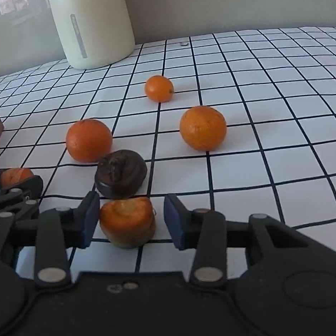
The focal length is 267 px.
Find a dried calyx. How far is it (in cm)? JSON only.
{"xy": [121, 174], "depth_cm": 19.2}
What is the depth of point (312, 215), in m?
0.141
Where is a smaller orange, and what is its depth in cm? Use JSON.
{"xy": [159, 88], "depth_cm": 29.2}
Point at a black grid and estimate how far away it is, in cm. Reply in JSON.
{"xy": [298, 151], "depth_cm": 19.0}
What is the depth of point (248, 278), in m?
0.052
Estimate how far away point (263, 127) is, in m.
0.227
